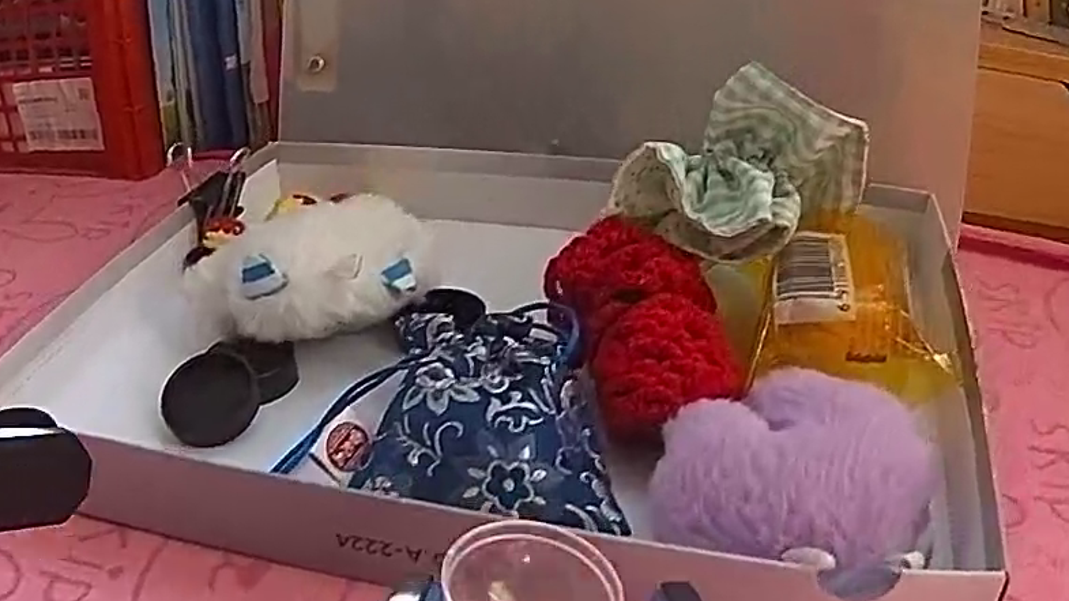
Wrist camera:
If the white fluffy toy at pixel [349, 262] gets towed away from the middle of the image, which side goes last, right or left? right
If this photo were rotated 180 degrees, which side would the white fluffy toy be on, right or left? right
